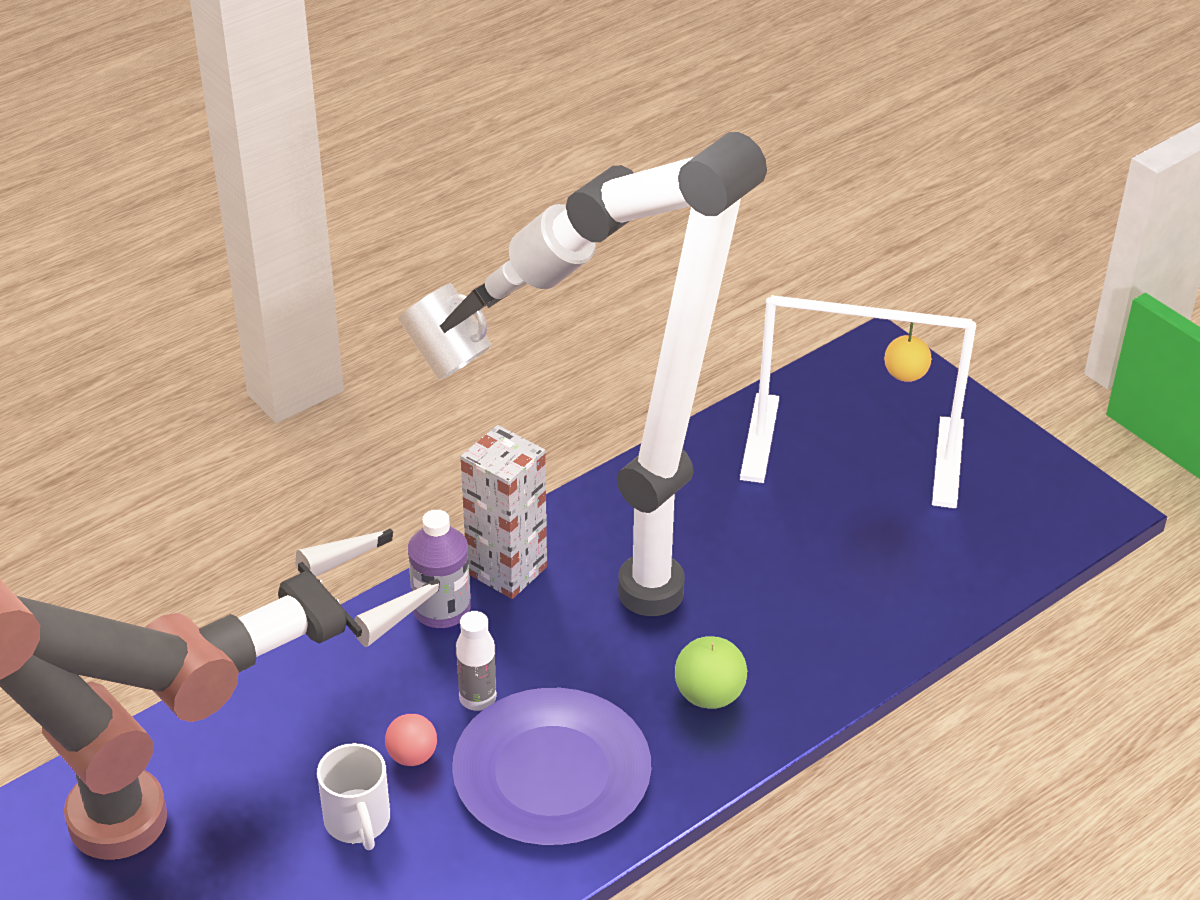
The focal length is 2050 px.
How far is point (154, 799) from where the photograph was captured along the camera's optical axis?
217.7cm

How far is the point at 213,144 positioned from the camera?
3.374 meters

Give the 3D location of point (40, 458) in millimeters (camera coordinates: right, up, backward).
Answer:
(-992, -15, -3630)

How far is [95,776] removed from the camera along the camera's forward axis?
2.064 meters

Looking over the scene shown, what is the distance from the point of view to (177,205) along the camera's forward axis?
4191 millimetres

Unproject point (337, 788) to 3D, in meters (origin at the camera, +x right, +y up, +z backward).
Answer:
(-0.284, -0.366, -2.212)

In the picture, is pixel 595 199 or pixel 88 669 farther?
pixel 595 199

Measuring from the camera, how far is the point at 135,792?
2.150 metres

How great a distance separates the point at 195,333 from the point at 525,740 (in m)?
1.833

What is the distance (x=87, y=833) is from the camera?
2.143 m

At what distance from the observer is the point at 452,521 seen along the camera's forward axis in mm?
3521

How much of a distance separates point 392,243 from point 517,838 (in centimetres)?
212.8

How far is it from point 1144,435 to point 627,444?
0.927 m

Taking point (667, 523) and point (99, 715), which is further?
point (667, 523)

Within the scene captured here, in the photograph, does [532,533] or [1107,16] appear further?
[1107,16]

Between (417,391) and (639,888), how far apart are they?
45.75 inches

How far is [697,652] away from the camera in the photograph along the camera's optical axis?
2285mm
